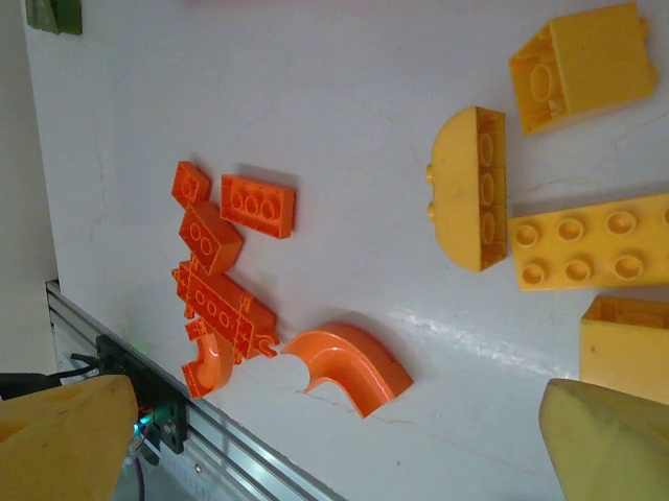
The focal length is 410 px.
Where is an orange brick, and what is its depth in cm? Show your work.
Location: (225, 235)
Edge pixels: (188, 203), (232, 266)
Size in pixels = √((232 − 188)² + (266 − 203)²) = 77 px
True size ≈ 5.6 cm
Distance = focal length × true size / size in pixels = 410 × 5.6 / 77 = 29.8 cm
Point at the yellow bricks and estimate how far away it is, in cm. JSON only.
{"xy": [585, 245], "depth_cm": 15.4}
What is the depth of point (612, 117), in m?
0.150
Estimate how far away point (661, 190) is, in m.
0.145
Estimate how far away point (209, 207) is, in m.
0.310
